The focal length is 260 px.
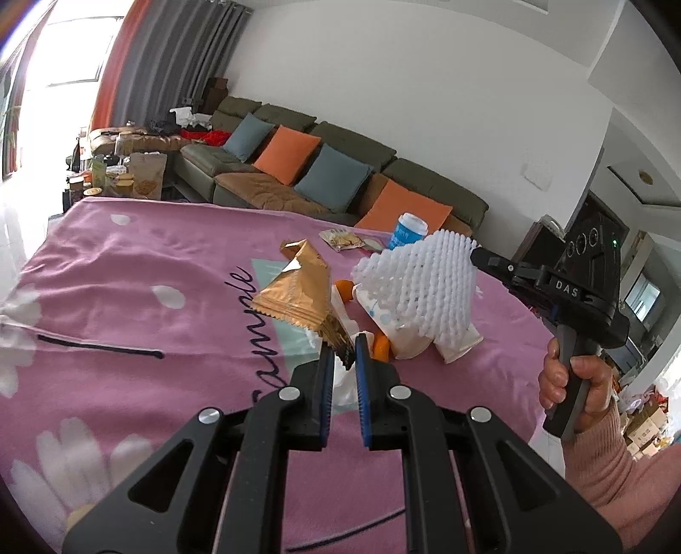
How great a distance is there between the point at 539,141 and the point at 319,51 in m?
2.139

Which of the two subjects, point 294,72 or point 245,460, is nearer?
point 245,460

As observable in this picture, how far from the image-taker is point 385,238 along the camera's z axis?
1.741ft

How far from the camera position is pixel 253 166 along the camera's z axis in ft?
5.917

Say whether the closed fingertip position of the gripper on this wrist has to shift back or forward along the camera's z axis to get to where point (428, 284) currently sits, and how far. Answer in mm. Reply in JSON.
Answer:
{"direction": "forward", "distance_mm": 93}

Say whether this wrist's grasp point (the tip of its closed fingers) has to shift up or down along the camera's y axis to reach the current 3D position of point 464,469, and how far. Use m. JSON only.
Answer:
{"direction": "down", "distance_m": 0.023}

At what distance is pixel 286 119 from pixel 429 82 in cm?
122.2

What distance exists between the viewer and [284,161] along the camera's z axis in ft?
5.605

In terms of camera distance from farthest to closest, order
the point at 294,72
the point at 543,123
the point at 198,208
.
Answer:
the point at 294,72, the point at 543,123, the point at 198,208

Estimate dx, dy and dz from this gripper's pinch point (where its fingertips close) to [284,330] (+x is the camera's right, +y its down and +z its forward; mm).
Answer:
(-54, 14, 96)

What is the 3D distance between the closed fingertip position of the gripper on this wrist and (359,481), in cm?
10.3

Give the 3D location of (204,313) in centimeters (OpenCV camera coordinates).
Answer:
(-12.1, 3.3, 20.0)

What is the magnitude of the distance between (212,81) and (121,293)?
3716 millimetres

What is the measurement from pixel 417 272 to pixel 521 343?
0.343 meters

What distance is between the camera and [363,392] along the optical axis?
3.33 inches

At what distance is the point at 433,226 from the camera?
138.3 centimetres

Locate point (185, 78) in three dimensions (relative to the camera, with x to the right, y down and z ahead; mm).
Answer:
(-2083, -2567, 2208)

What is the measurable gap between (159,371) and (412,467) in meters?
0.170

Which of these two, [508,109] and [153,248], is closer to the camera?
[153,248]

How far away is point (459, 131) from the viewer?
153.1 cm

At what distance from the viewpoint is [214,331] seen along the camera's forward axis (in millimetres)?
191

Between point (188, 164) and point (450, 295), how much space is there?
2153 mm

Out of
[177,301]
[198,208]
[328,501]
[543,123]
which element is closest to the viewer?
[328,501]

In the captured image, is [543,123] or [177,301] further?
[543,123]

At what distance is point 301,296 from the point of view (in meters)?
0.129

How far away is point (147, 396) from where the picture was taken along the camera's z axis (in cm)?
11.9

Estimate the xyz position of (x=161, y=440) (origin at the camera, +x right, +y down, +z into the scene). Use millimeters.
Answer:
(-108, 97, 103)
